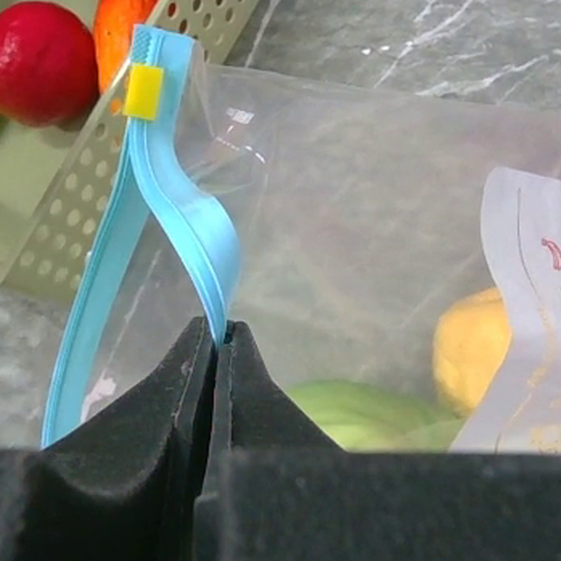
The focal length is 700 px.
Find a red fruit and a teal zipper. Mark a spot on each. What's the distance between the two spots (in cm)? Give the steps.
Red fruit: at (31, 49), depth ≈ 39.9 cm
Teal zipper: at (179, 209), depth ≈ 14.3 cm
Offset across the image ≈ 15.2 cm
Depth offset = 39.9 - 14.3 = 25.6 cm
Total distance = sqrt(offset across the image^2 + depth offset^2) = sqrt(15.2^2 + 25.6^2) = 29.8 cm
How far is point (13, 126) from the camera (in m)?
0.471
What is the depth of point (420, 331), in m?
0.338
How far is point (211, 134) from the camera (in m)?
0.416
